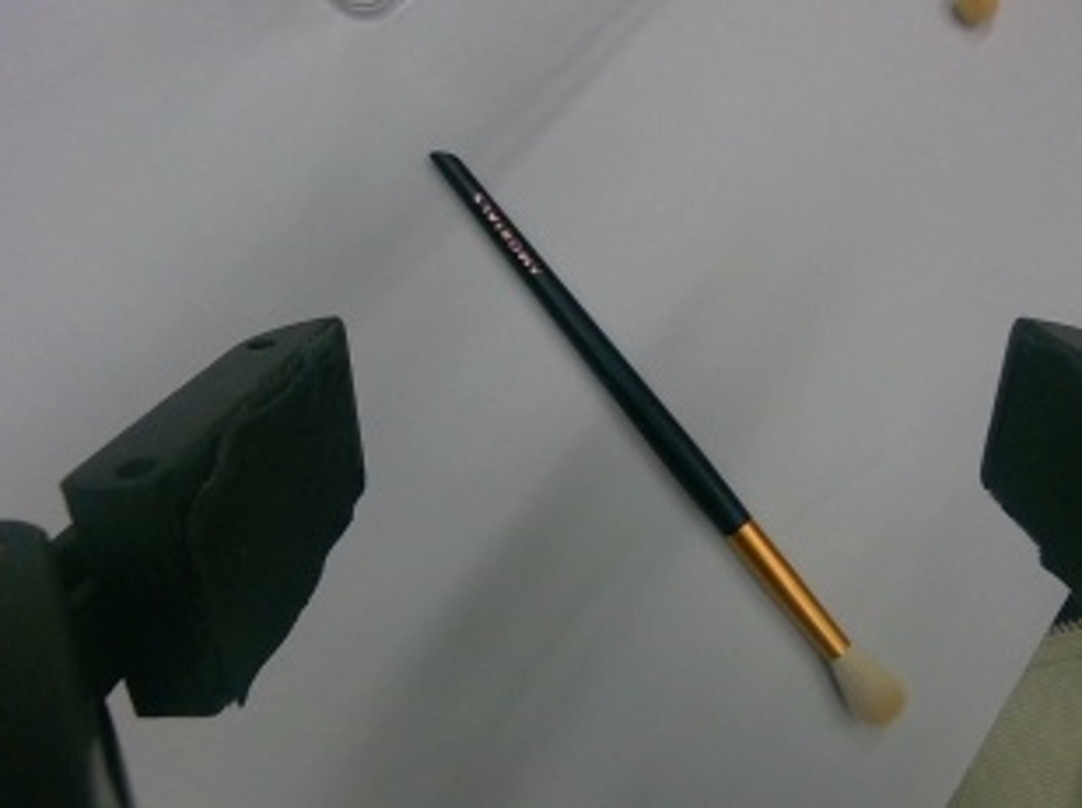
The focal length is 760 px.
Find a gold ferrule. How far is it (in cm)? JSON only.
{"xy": [751, 540], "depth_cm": 17.0}
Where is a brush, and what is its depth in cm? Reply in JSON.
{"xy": [873, 694], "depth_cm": 17.1}
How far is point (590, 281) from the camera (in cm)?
17.9
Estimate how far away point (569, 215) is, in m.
0.181
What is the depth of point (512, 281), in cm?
17.5
